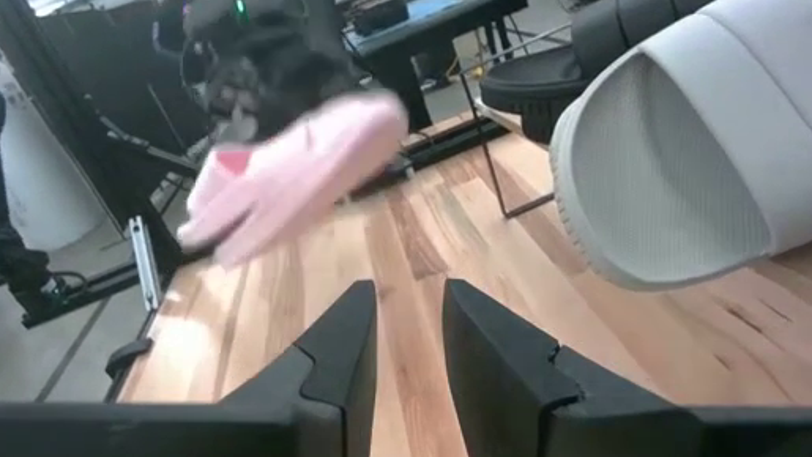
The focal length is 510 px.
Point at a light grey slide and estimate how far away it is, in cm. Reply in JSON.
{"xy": [708, 150], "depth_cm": 19.7}
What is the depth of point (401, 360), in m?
0.456
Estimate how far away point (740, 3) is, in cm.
18.5
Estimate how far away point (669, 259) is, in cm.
19.6
